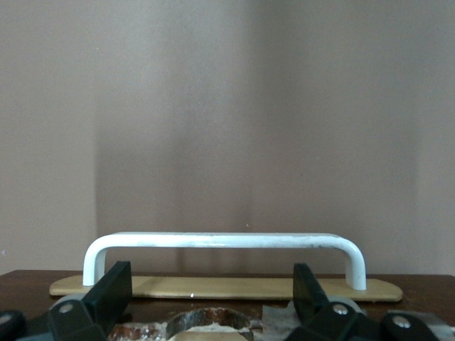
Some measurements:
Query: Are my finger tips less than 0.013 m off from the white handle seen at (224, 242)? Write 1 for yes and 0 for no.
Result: 0
